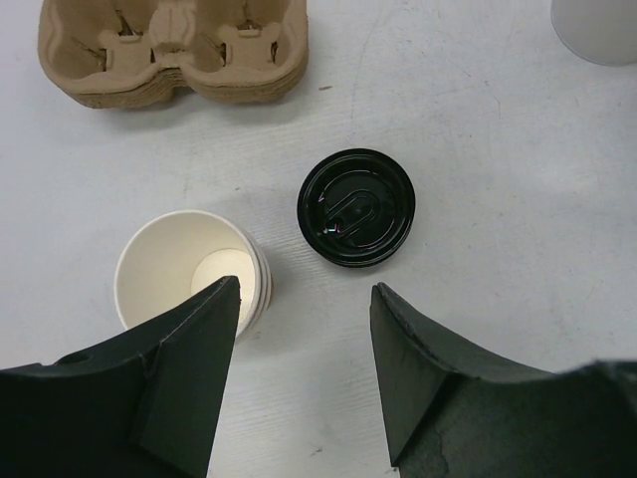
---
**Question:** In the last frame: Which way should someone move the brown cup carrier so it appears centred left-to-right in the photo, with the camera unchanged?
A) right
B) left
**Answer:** A

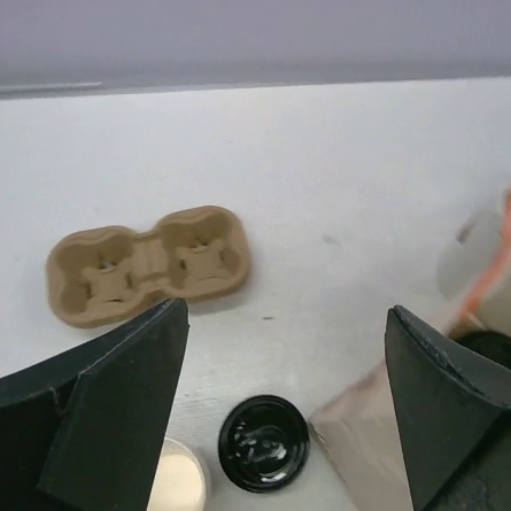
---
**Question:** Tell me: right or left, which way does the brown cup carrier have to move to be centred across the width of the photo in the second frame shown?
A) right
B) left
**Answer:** A

